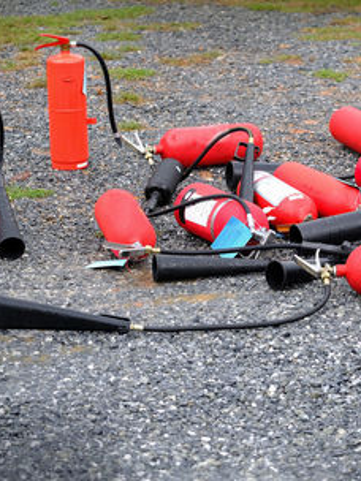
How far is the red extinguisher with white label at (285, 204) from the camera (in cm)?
474.6
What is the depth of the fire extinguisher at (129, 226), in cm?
446.9
